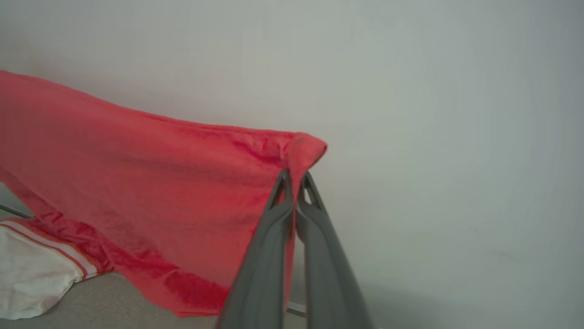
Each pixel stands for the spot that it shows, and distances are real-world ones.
Straight-line distance, the spot at pixel x=295, y=61 to the spot at pixel x=468, y=37: 11.9 centimetres.
In the real scene, the spot at pixel x=473, y=14 and the spot at pixel x=394, y=55 are separated by 5.4 centimetres, point to point.
The spot at pixel x=295, y=61 sits 17.1 centimetres from the camera.
Taking depth into account, the spot at pixel x=515, y=149 and the spot at pixel x=154, y=29 are 31.8 centimetres apart.
Along the optical axis, the spot at pixel x=154, y=29 is offset behind the spot at pixel x=468, y=37 by 3.1 centimetres.
From the camera's viewpoint, the closer of the spot at pixel x=473, y=14 and the spot at pixel x=515, y=149 is the spot at pixel x=473, y=14.
